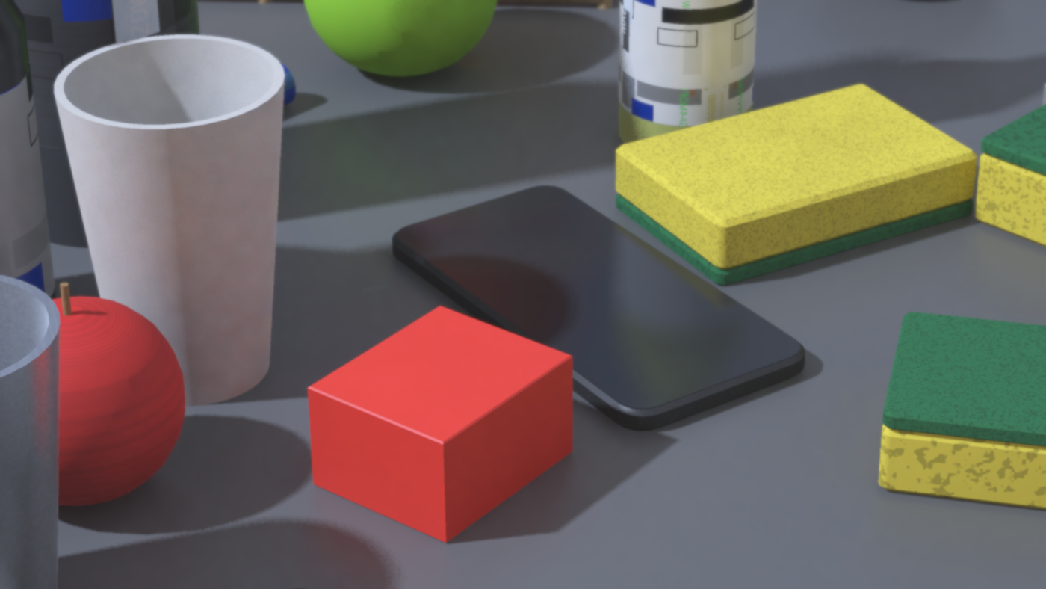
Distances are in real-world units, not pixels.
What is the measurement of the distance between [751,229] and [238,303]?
0.191 m

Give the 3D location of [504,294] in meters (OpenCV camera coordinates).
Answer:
(-0.006, 0.000, 0.880)

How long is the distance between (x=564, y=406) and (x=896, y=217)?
0.193 meters

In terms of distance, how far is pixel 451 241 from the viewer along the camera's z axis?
915 millimetres

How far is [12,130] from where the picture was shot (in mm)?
825

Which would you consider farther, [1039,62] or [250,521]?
[1039,62]

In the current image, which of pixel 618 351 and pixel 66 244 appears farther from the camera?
pixel 66 244

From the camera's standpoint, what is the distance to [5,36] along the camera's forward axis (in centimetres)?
81.2

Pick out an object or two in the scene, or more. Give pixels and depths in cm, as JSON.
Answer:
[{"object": "sponge", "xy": [793, 183], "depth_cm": 91.4}, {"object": "cup", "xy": [182, 194], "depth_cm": 78.6}]

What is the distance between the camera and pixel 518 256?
90.4 centimetres

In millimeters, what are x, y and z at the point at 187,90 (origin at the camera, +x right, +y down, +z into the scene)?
(-112, -68, 840)

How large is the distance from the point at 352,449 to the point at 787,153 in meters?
0.243

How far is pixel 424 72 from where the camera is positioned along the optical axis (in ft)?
3.441

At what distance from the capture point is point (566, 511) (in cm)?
77.6

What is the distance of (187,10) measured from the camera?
914 mm

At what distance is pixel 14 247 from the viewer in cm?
84.2

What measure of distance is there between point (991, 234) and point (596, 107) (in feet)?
0.602

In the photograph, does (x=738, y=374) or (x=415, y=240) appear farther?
(x=415, y=240)
